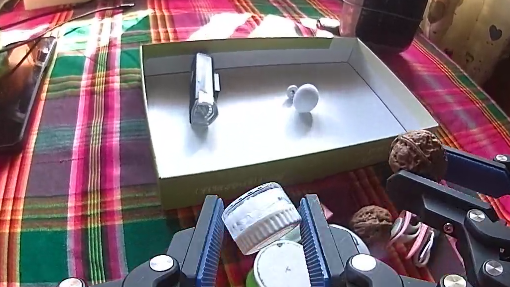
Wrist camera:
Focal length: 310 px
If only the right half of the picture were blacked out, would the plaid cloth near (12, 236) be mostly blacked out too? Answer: No
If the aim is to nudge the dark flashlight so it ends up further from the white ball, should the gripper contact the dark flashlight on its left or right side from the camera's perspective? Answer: Right
